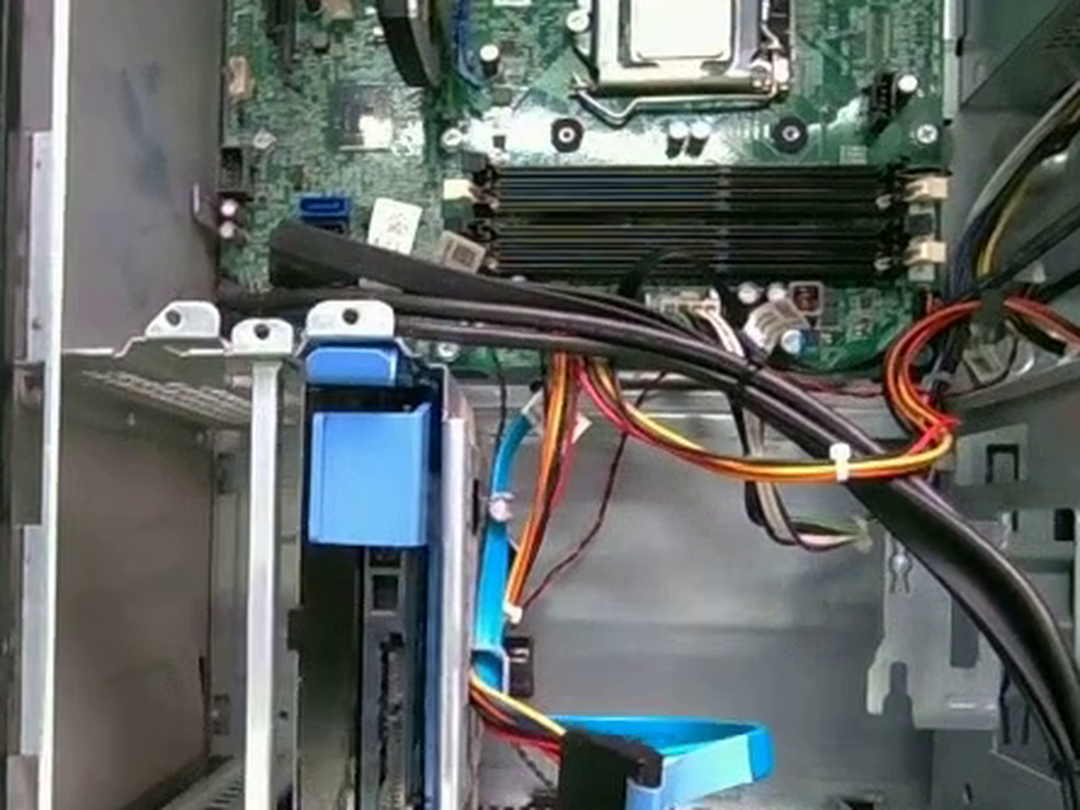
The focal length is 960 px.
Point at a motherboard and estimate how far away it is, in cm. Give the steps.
Pixel: (683, 122)
Edges: (224, 155), (945, 155)
Span in pixels = 945 - 224 = 721 px
Real span: about 24.1 cm
Depth = focal length * real span / span in pixels = 960 * 24.1 / 721 = 32.1 cm
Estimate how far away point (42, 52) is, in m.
0.183
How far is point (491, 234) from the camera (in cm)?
31.8
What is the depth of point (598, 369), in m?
0.266
